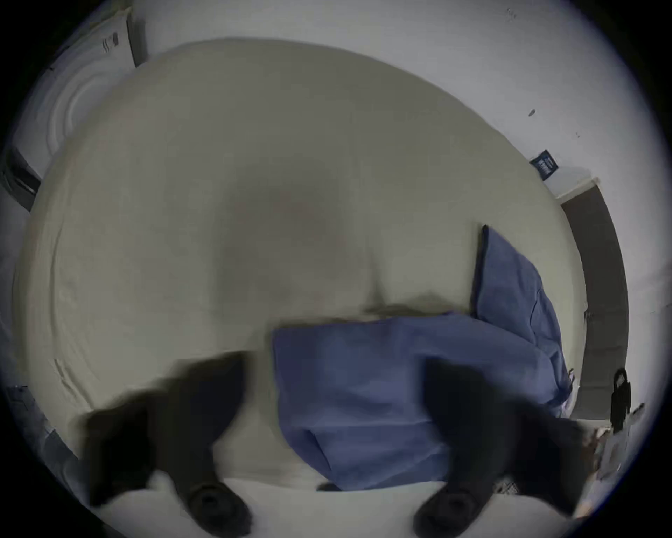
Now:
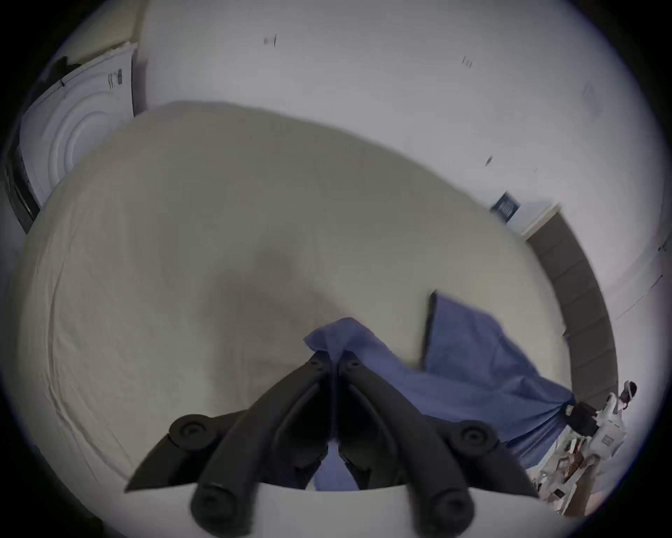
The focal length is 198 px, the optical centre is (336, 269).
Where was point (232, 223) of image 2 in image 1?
[247, 134]
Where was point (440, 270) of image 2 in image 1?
[489, 211]
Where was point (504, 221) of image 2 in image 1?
[542, 178]
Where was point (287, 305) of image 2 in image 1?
[319, 228]
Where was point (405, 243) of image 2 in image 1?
[454, 173]
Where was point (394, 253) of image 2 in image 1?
[443, 181]
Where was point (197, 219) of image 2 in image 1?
[204, 135]
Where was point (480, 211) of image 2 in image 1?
[520, 161]
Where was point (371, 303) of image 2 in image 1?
[422, 233]
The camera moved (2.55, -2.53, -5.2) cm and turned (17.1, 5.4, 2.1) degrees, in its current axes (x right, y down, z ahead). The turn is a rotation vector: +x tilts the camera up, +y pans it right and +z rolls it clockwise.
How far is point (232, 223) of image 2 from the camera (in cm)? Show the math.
In image 1: (247, 134)
Lens distortion: too large to triangulate
Depth by eye ≈ 25.5 cm
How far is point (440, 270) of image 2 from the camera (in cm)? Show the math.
In image 1: (489, 211)
Lens distortion: too large to triangulate
Depth by eye ≈ 35.1 cm
